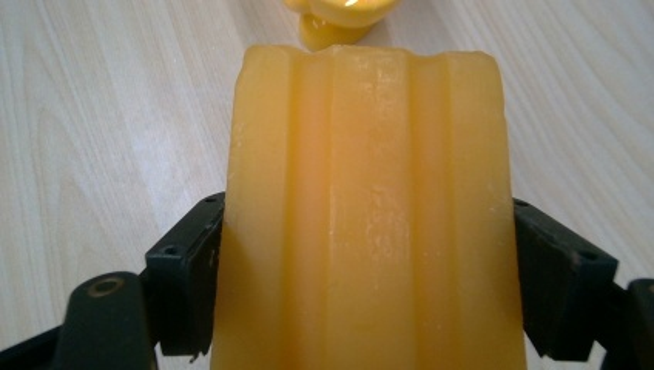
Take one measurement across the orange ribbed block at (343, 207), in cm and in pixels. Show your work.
Actual size ≈ 6.8 cm
Edges: (225, 207), (512, 207)
Apparent size = 512 − 225 = 287 px
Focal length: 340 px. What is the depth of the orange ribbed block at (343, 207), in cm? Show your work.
Depth = focal length × actual size ÷ apparent size = 340 × 6.8 ÷ 287 = 8.1 cm
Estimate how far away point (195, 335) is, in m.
0.068
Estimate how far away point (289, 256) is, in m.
0.076
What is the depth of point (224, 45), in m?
0.187
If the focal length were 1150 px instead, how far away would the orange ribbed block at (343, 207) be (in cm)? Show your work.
Depth = focal length × actual size ÷ apparent size = 1150 × 6.8 ÷ 287 = 27.2 cm
